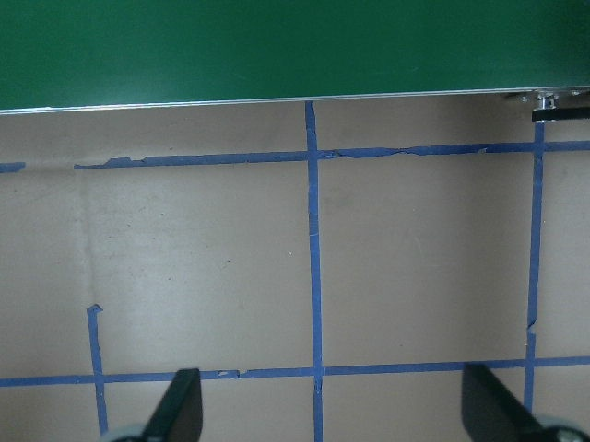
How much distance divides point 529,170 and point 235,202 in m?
0.315

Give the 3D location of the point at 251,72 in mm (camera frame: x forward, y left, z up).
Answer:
(366, 41, 127)

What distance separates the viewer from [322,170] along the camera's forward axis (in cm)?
45.2

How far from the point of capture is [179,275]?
0.466 meters

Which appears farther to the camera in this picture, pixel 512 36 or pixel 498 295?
pixel 498 295

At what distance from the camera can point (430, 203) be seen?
1.502 feet

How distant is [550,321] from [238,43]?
0.440 meters

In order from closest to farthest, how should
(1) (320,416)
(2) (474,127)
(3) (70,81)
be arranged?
(3) (70,81), (2) (474,127), (1) (320,416)

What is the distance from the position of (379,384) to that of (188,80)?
378 mm

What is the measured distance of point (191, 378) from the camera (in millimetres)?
135

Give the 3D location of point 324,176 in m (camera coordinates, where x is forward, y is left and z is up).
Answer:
(0.453, -0.027, 0.047)

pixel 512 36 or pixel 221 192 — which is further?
pixel 221 192

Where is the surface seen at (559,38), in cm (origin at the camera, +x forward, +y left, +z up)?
(36.9, -22.7, 15.9)

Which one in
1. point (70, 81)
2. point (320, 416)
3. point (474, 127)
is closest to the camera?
point (70, 81)

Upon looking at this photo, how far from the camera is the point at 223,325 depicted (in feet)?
1.555

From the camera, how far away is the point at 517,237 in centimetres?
46.3

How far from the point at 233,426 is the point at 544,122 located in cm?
47.8

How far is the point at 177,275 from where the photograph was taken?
0.466m

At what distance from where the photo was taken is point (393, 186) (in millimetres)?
455

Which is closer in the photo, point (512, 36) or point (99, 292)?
point (512, 36)

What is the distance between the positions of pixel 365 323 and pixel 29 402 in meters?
0.393

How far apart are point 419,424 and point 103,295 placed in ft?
1.268

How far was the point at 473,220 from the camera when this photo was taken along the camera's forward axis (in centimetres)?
46.0
